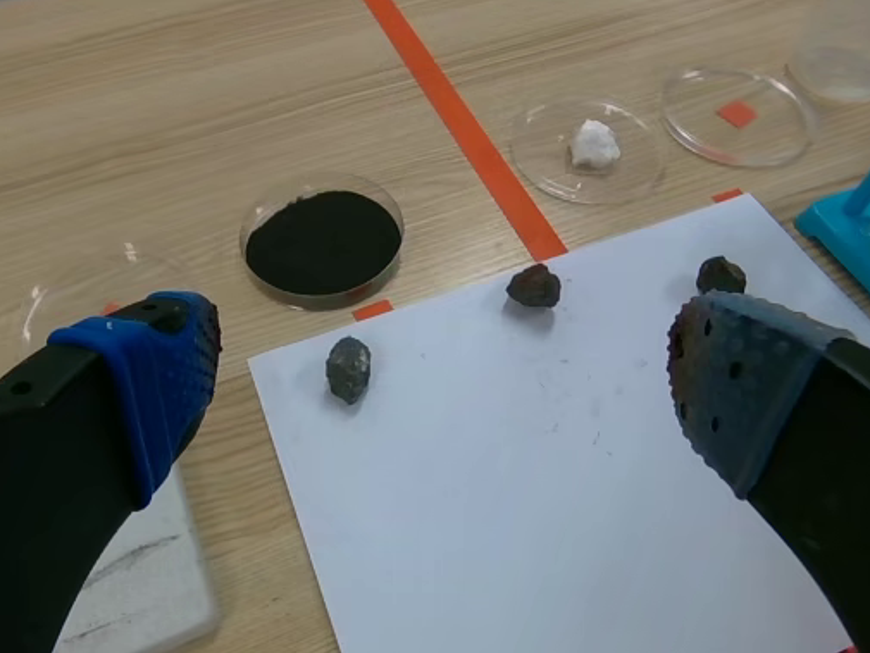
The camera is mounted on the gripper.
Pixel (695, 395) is 0.18 m above the table.
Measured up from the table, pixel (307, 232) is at 0.00 m.
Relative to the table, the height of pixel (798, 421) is 0.20 m.
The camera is 0.28 m above the table.
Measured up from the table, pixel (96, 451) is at 0.20 m.
